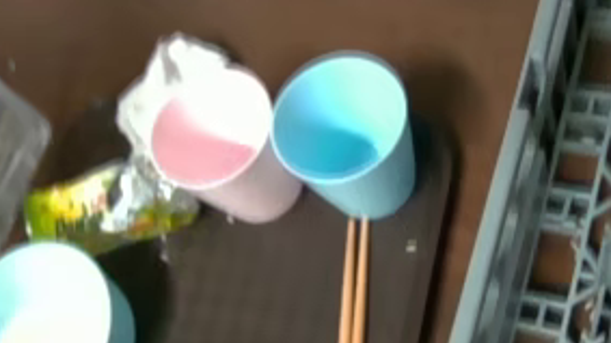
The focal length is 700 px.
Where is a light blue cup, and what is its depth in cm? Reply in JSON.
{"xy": [344, 147], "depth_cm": 43.5}
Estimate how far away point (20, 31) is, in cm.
59.2
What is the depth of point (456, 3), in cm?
48.7
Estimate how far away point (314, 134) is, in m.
0.415
